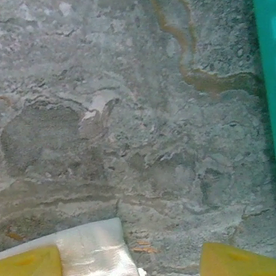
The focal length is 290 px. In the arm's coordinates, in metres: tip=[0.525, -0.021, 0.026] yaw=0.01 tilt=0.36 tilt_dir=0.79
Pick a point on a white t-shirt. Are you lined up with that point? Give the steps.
White t-shirt: at (97, 268)
Where the gripper would land: (125, 249)
Error right in the picture ≈ -0.010 m
Error up in the picture ≈ -0.006 m
Picture right, in the arm's axes = (cos(yaw), sin(yaw)) = (cos(0.01), sin(0.01)) = (1.000, 0.010)
Picture up, in the arm's axes = (-sin(yaw), cos(yaw)) = (-0.010, 1.000)
Move = error right * picture right + error up * picture up = -0.010 * (1.000, 0.010) + (-0.006) * (-0.010, 1.000) = (-0.010, -0.006) m
New position = tip + move = (0.525, -0.021) + (-0.010, -0.006) = (0.515, -0.027) m
Distance to move = sqrt((-0.010)^2 + (-0.006)^2) = 0.012 m
Lined up (within 0.02 m)? 0.012 < 0.02, so yes
